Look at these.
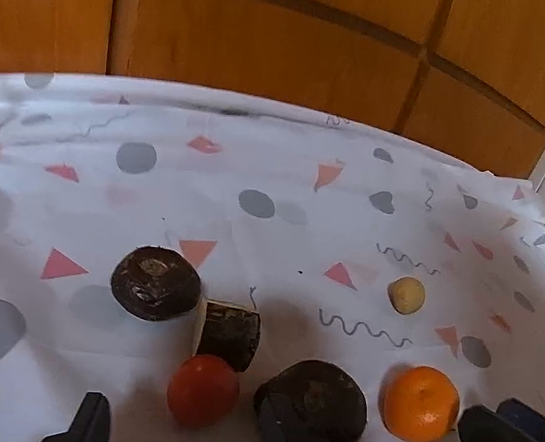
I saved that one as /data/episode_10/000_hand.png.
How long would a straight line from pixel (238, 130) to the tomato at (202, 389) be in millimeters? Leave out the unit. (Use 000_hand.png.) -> 307
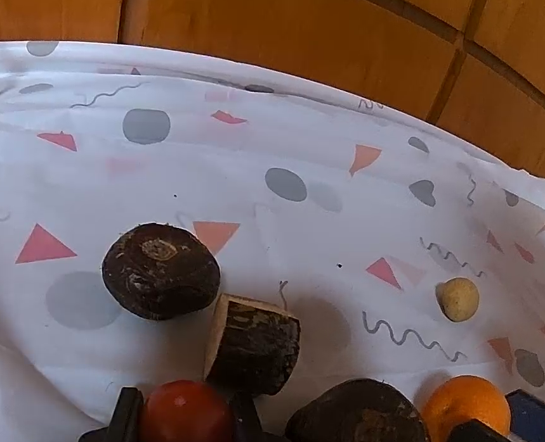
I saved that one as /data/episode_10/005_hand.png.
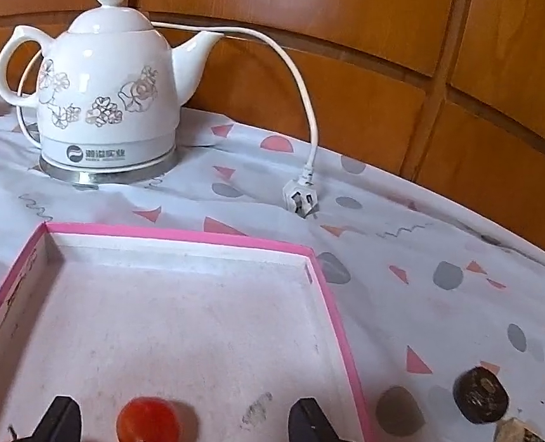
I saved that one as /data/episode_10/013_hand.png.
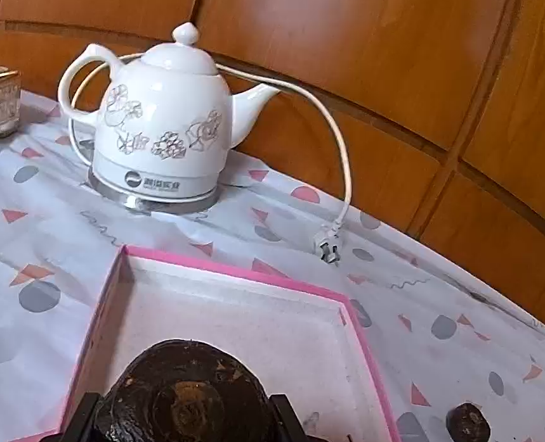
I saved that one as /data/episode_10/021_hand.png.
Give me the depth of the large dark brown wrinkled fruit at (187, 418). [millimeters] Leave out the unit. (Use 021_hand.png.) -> 87
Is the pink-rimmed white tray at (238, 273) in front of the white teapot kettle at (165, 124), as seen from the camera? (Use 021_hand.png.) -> Yes.
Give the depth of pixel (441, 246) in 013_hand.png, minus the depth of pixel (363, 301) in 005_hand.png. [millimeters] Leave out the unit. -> 203
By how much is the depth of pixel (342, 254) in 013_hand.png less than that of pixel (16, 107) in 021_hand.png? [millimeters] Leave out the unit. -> 144
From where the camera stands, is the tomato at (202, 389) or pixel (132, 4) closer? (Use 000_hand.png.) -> tomato at (202, 389)
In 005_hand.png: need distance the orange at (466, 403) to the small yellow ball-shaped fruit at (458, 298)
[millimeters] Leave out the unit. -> 96
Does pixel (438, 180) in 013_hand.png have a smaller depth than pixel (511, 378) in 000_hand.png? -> No.
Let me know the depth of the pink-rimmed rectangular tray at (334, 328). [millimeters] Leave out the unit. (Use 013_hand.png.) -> 212
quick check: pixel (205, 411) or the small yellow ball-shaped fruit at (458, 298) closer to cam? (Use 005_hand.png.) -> pixel (205, 411)
